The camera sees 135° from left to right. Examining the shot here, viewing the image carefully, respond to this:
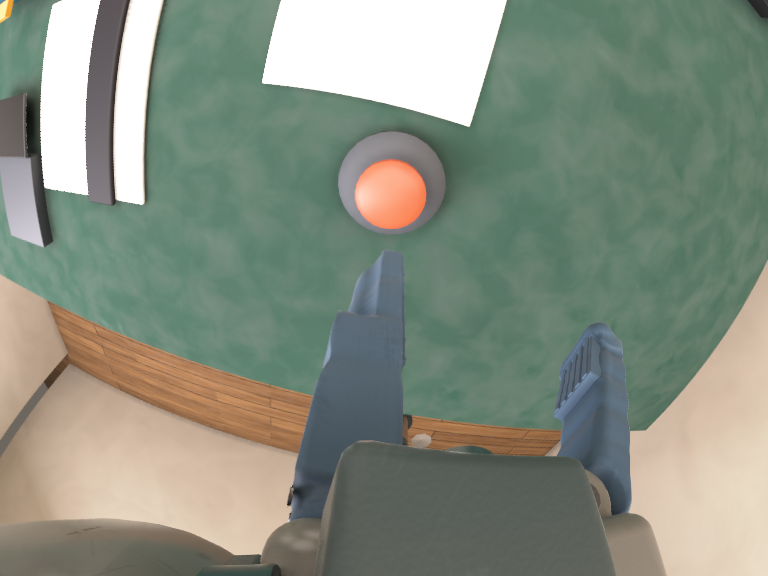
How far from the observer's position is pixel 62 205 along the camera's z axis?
0.925 ft

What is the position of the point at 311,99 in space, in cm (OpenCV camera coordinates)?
(-6.0, -15.7, 23.6)

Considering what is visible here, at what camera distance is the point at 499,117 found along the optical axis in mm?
236

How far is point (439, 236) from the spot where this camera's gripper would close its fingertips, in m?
0.159

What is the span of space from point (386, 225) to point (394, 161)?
0.159 feet

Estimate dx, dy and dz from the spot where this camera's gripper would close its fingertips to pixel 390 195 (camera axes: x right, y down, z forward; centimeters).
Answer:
(-0.1, -6.4, 7.6)

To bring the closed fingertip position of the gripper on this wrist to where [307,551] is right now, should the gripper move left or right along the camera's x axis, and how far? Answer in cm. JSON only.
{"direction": "left", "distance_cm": 1.6}

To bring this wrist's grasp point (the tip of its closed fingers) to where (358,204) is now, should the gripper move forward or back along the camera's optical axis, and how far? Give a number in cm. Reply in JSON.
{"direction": "forward", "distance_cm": 8.3}

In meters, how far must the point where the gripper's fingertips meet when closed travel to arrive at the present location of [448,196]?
0.156

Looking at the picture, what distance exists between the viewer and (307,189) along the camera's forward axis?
0.278 m

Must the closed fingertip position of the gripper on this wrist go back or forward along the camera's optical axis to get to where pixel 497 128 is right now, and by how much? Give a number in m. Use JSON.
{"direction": "forward", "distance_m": 0.090}

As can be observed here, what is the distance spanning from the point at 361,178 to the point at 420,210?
49 mm

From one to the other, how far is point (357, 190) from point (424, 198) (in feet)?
0.161

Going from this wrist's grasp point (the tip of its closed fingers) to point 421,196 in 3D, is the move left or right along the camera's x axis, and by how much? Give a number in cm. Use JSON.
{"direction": "right", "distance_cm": 2.1}

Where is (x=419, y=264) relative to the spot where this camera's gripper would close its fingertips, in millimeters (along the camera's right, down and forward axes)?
(28, -21, 161)

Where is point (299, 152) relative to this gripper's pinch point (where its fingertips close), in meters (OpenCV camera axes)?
(-0.079, -0.116, 0.109)

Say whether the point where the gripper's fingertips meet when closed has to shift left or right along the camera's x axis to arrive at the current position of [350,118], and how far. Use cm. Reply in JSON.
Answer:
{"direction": "left", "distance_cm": 3.4}

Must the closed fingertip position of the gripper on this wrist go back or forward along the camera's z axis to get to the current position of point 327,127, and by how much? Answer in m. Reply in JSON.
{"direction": "forward", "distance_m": 0.098}

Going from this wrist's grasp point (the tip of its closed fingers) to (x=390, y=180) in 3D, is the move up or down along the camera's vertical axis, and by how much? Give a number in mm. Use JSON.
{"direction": "up", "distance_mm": 74}

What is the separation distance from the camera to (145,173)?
0.876 feet
